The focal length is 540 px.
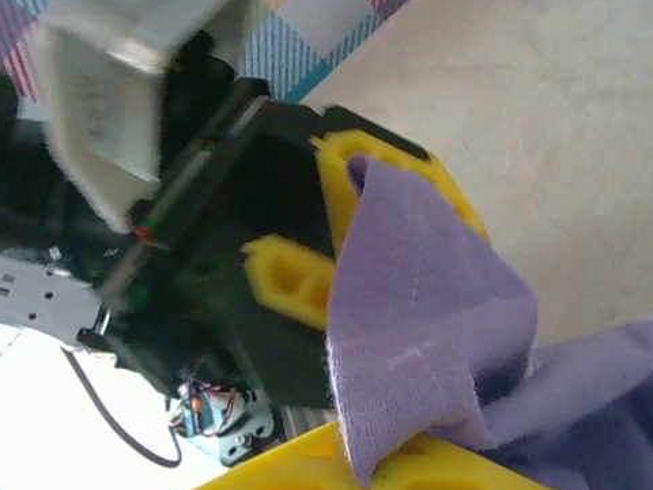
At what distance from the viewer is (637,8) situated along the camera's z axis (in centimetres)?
39.2

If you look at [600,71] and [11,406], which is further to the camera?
[11,406]

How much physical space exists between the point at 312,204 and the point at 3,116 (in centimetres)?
10.0

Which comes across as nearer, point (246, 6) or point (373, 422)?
point (373, 422)

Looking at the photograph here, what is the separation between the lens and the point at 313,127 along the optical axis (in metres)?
0.175

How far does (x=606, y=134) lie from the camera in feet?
1.208

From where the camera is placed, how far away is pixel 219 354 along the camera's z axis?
17.3 cm

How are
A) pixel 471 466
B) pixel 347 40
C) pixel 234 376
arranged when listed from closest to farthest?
pixel 471 466, pixel 234 376, pixel 347 40

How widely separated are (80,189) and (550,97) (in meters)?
0.360

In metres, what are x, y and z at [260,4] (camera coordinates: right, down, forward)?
(-0.074, -0.272, 0.610)

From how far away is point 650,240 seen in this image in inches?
12.55

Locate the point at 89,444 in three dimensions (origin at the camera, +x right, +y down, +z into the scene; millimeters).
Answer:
(-277, 233, 636)

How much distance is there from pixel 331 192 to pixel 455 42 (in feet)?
1.308

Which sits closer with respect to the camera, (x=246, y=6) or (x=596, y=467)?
(x=246, y=6)

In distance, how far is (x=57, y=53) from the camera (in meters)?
0.116

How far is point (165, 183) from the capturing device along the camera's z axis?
0.522ft

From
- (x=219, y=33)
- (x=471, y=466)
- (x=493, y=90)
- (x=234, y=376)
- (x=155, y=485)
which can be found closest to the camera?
(x=471, y=466)

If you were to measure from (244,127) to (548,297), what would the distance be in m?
0.257

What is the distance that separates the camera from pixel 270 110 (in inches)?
6.99

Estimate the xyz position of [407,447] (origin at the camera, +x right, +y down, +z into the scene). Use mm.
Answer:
(12, 30, 79)

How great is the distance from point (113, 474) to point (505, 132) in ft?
1.719

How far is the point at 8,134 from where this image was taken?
176 millimetres
